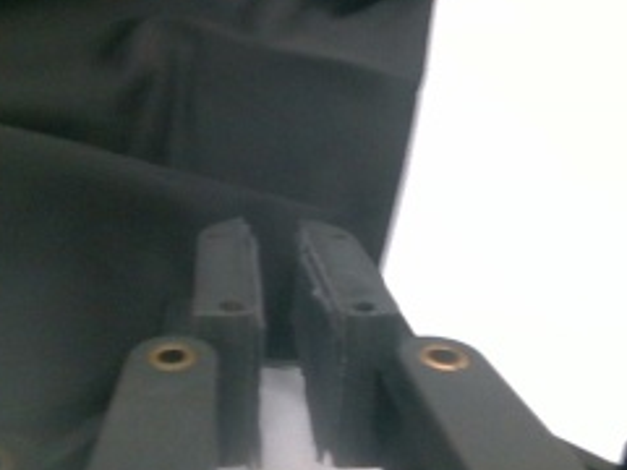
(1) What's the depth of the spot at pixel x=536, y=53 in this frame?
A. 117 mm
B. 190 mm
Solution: B
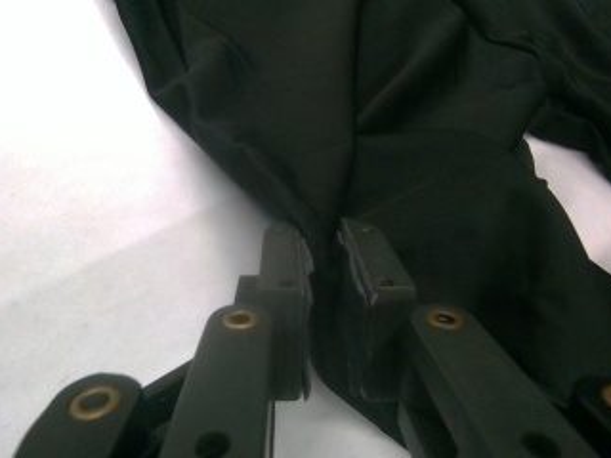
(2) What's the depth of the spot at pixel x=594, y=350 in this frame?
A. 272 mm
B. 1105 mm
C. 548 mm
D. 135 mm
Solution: D
